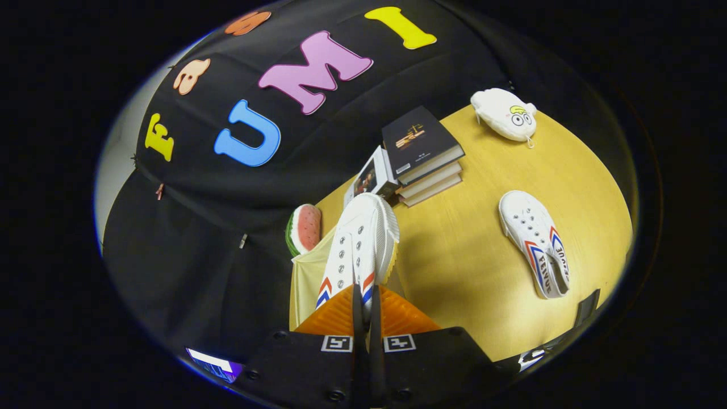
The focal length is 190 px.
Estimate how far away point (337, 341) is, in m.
0.063
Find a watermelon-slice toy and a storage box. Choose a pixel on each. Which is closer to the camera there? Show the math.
Watermelon-slice toy: at (304, 228), depth ≈ 67.9 cm
Storage box: at (306, 278), depth ≈ 43.3 cm
Compare the depths: 43.3 < 67.9
Answer: storage box
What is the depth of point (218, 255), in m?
0.836
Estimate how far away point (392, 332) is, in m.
0.078
